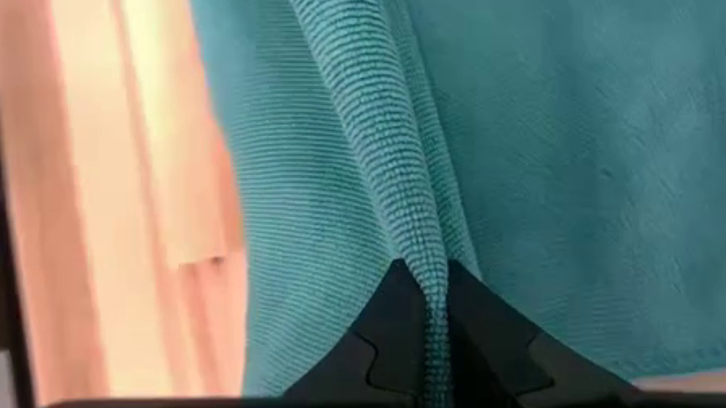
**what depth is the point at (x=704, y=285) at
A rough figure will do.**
roughly 11 cm

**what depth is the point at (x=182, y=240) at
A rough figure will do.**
roughly 18 cm

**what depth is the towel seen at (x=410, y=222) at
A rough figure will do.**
roughly 11 cm

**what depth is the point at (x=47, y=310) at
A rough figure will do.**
roughly 23 cm

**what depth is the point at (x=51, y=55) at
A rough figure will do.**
roughly 22 cm

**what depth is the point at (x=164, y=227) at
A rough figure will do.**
roughly 19 cm

